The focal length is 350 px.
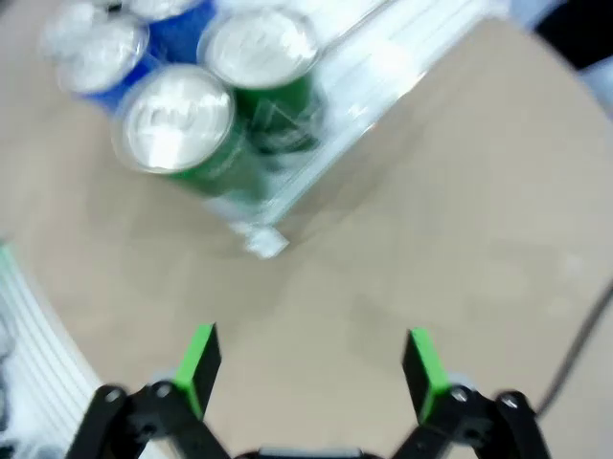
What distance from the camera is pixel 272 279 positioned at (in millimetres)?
276

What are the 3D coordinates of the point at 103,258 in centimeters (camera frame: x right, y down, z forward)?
(-19.3, 1.9, 29.1)

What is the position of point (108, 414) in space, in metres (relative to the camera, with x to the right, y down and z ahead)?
(-0.056, 0.050, 0.077)

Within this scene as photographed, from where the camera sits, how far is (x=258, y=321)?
27.4 cm

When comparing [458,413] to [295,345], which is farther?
[295,345]

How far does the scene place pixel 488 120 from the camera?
0.891 feet

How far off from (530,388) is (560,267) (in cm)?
11.6

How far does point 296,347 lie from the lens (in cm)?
27.0

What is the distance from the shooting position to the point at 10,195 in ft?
1.012

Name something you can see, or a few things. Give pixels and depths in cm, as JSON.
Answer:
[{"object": "green cans", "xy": [182, 124], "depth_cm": 14.1}]

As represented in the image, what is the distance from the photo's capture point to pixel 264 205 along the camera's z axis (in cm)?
26.4

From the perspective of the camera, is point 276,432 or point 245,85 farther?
point 276,432

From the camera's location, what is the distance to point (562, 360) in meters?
0.246

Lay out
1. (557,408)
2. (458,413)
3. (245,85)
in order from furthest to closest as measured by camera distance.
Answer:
(557,408), (245,85), (458,413)

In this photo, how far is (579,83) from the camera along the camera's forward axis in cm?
26.8

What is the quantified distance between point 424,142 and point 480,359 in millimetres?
192

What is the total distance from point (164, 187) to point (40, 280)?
18.7 centimetres

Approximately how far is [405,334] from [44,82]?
0.501 meters
